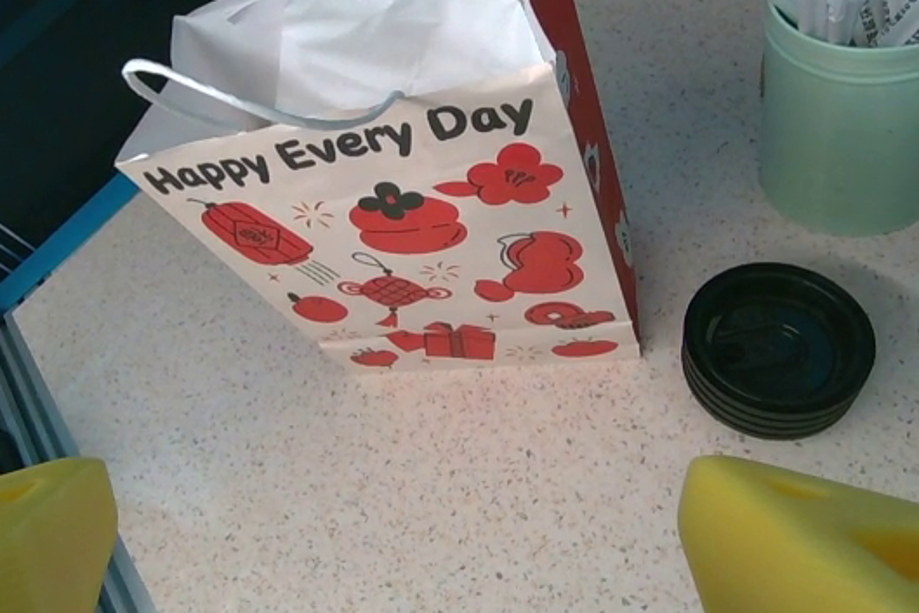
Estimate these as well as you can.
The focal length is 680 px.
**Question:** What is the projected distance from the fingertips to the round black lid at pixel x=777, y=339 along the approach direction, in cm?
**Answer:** To be level with the round black lid at pixel x=777, y=339, the gripper must still advance 24 cm.

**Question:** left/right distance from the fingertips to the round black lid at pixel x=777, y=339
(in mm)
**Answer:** The sideways correction needed to align the end effector with the round black lid at pixel x=777, y=339 is 214 mm right.

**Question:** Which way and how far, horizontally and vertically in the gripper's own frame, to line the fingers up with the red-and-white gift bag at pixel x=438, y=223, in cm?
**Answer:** The in-plane displacement from the gripper axis to the red-and-white gift bag at pixel x=438, y=223 amounts to 2 cm right and 7 cm down.

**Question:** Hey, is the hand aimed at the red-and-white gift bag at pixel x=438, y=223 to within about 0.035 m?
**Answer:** No

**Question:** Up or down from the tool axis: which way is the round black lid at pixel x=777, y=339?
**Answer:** In the end effector's frame, the vertical direction toward the round black lid at pixel x=777, y=339 is down.

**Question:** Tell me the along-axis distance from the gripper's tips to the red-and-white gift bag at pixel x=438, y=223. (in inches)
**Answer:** Along where the gripper points, the separation between its tips and the red-and-white gift bag at pixel x=438, y=223 is 9 in.

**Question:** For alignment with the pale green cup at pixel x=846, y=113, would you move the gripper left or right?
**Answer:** The side of the gripper that the pale green cup at pixel x=846, y=113 is on is the right.

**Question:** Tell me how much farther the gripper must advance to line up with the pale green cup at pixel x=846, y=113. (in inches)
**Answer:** Measured along the approach axis, the fingertips are short of the pale green cup at pixel x=846, y=113 by 11 in.

